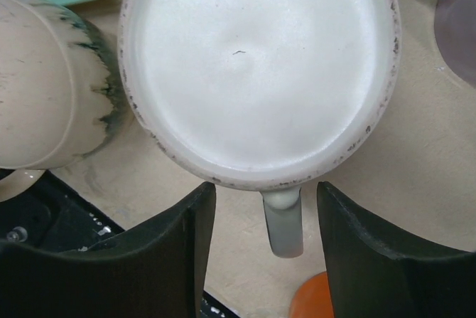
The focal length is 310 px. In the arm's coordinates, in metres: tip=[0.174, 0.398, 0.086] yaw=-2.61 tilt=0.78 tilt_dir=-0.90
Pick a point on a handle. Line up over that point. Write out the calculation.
Handle: pixel (283, 225)
Where the gripper would land: (266, 187)
Gap right in the image: about 0.010 m
Gap up in the image: about -0.014 m
Image right, in the arm's axes = (cos(yaw), sin(yaw)) = (cos(-2.61), sin(-2.61)) = (-0.862, -0.507)
Image up, in the arm's axes = (-sin(yaw), cos(yaw)) = (0.507, -0.862)
Move = gap right * image right + gap up * image up = 0.010 * (-0.862, -0.507) + (-0.014) * (0.507, -0.862) = (-0.016, 0.007) m
New position = tip + move = (0.174, 0.398) + (-0.016, 0.007) = (0.158, 0.405) m
Length of the move = sqrt((-0.016)^2 + 0.007^2) = 0.017 m
Already lined up (within 0.02 m)? 0.017 < 0.02, so yes
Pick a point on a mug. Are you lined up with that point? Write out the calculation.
Mug: pixel (257, 80)
Where the gripper would land: (266, 187)
Gap right in the image: about 0.003 m
Gap up in the image: about 0.046 m
Image right, in the arm's axes = (cos(yaw), sin(yaw)) = (cos(-2.61), sin(-2.61)) = (-0.862, -0.507)
Image up, in the arm's axes = (-sin(yaw), cos(yaw)) = (0.507, -0.862)
Move = gap right * image right + gap up * image up = 0.003 * (-0.862, -0.507) + 0.046 * (0.507, -0.862) = (0.021, -0.041) m
New position = tip + move = (0.174, 0.398) + (0.021, -0.041) = (0.195, 0.357) m
Length of the move = sqrt(0.021^2 + (-0.041)^2) = 0.046 m
Lined up (within 0.02 m)? 0.046 >= 0.02, so no
